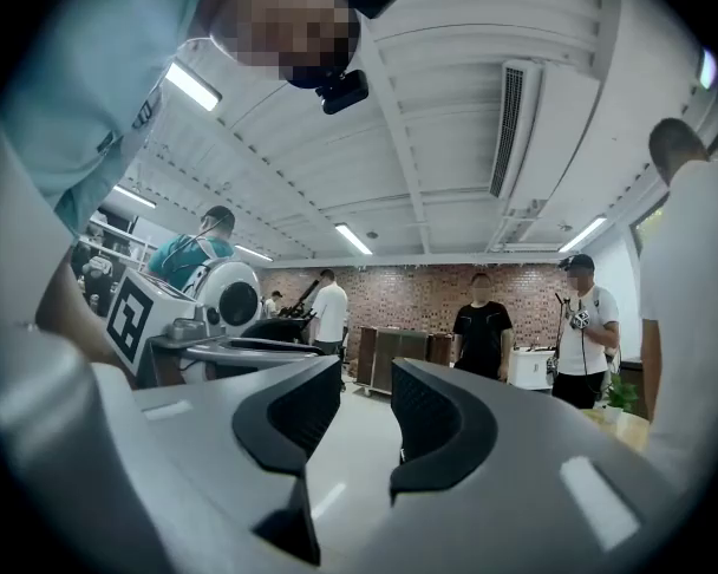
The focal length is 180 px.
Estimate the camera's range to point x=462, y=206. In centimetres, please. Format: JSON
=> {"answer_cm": 234.3}
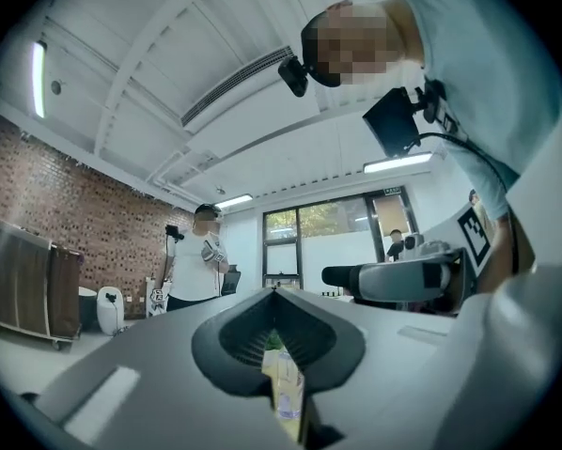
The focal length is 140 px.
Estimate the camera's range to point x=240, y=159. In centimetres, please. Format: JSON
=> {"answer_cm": 234.3}
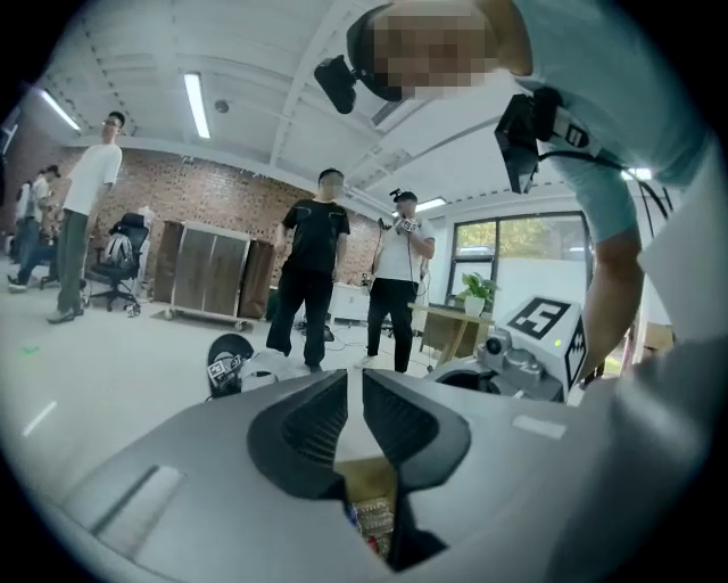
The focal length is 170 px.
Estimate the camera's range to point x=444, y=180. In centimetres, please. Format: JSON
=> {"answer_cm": 266.9}
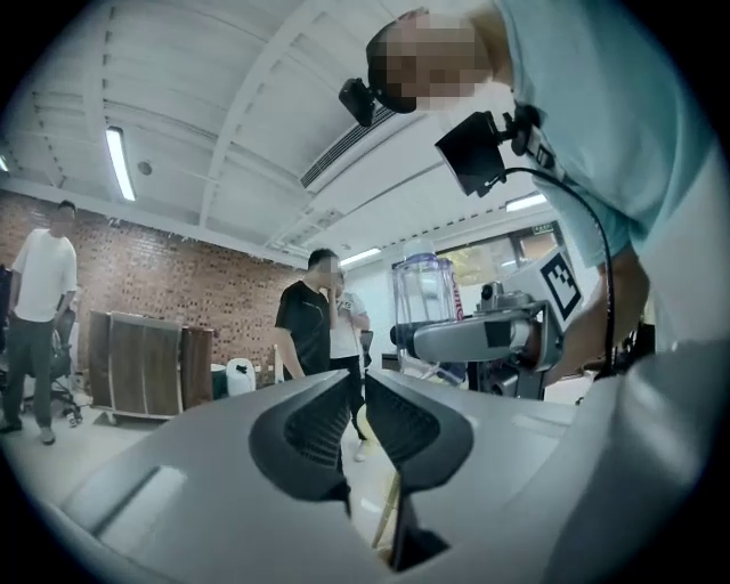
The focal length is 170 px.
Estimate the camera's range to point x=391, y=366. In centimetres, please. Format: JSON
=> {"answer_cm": 239.0}
